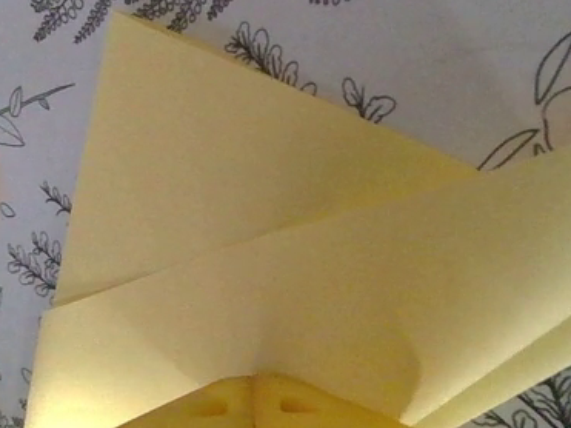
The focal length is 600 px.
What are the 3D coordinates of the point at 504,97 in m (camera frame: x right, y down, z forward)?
(0.025, -0.013, 0.069)

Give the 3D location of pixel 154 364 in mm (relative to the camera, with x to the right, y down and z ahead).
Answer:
(-23, 26, 104)

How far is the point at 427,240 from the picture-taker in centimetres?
7.3

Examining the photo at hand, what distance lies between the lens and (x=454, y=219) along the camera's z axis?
71mm

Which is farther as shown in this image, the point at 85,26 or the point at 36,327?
the point at 36,327

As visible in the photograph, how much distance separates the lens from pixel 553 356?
71 millimetres

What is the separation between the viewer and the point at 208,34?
3.35 inches

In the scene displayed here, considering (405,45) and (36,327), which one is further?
(36,327)

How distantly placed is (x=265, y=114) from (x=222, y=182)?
1.3cm

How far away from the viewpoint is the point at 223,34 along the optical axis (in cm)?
8.4

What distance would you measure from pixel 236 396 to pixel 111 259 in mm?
35

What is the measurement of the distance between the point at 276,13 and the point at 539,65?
1.32 inches

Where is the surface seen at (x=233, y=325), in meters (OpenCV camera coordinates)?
(-0.008, 0.017, 0.093)

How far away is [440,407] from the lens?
0.079 m

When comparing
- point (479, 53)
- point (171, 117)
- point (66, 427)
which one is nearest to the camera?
point (479, 53)

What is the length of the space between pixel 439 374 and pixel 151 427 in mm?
36

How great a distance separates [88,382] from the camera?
113 millimetres

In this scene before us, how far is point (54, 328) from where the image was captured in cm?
11.3

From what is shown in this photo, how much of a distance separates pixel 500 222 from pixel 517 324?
0.012 metres

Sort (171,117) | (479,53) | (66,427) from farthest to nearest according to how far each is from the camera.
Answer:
(66,427), (171,117), (479,53)

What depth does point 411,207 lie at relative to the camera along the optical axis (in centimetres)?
7.3

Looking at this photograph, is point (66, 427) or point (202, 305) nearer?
point (202, 305)

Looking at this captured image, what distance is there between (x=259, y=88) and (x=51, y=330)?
0.213 ft
